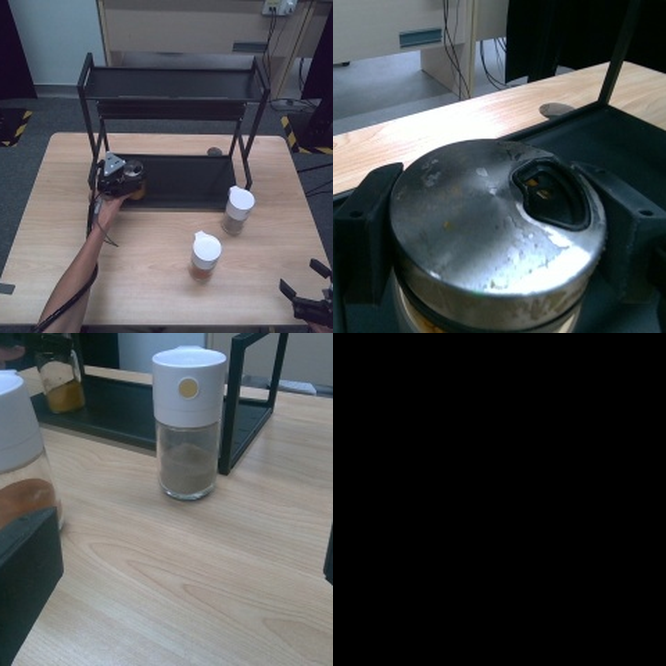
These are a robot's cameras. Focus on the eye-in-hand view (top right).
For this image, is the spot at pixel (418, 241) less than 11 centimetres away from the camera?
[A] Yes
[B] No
[A] Yes
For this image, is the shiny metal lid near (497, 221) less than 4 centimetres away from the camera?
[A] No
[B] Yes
[A] No
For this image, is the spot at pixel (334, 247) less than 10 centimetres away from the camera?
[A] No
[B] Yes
[B] Yes
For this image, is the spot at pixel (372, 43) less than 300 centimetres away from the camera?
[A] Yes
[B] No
[A] Yes
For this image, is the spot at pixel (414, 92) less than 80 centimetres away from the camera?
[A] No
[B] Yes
[A] No
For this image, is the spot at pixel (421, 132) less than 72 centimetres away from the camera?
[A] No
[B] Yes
[B] Yes
